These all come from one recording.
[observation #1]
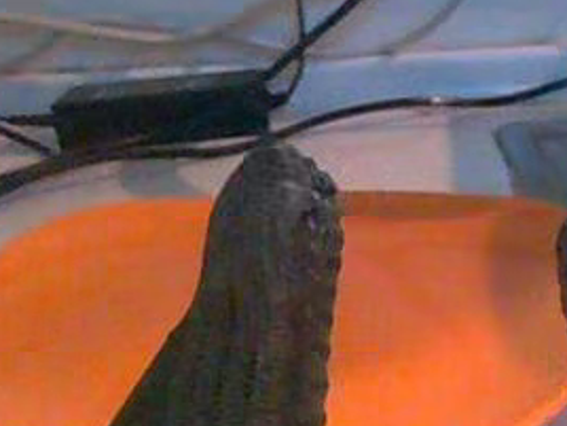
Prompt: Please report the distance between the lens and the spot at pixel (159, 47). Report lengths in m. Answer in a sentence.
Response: The distance from the camera to the spot at pixel (159, 47) comes out to 0.564 m.

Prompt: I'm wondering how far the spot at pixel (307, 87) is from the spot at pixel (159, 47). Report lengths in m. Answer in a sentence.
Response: The straight-line distance between the spot at pixel (159, 47) and the spot at pixel (307, 87) is 0.099 m.

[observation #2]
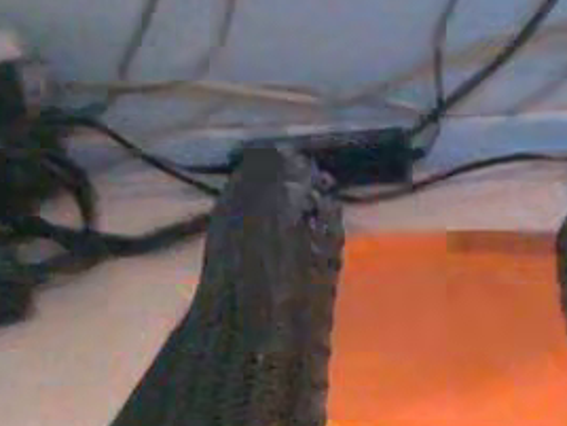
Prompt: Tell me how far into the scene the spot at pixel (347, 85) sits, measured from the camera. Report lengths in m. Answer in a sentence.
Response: From the viewpoint of this photo, the spot at pixel (347, 85) is 0.635 m away.

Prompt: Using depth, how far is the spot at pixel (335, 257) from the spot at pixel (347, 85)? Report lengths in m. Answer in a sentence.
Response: From the spot at pixel (335, 257) to the spot at pixel (347, 85) it is 0.549 m.

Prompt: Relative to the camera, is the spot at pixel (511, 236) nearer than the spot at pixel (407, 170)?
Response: yes

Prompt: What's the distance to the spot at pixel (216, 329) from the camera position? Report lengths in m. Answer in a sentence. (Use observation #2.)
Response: The range from the camera to the spot at pixel (216, 329) is 0.073 m.

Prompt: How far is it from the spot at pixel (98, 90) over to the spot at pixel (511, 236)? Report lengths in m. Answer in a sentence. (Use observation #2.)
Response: As the crow flies, the spot at pixel (98, 90) to the spot at pixel (511, 236) is 0.360 m.

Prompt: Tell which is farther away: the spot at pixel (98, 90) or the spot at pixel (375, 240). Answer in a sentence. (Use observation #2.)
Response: In terms of distance to the camera, between the spot at pixel (98, 90) and the spot at pixel (375, 240) the larger belongs to the spot at pixel (98, 90).

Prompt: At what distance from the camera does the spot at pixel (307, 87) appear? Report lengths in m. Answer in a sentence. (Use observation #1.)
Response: Looking through the camera, the spot at pixel (307, 87) is about 0.561 m away.

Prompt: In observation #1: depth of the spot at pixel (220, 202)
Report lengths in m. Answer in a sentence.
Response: The spot at pixel (220, 202) has a depth from the camera of 0.095 m.

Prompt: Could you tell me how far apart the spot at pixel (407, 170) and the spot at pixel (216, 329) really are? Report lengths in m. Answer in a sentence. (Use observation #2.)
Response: The actual distance between the spot at pixel (407, 170) and the spot at pixel (216, 329) is close to 0.549 m.

